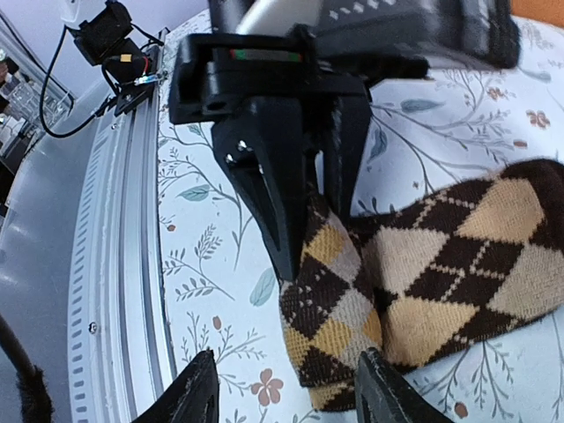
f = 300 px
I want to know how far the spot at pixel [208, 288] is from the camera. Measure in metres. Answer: 0.178
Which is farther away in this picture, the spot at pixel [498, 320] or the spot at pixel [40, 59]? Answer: spot at pixel [40, 59]
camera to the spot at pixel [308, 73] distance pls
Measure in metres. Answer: 0.110
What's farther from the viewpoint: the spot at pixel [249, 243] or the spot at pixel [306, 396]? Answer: spot at pixel [249, 243]
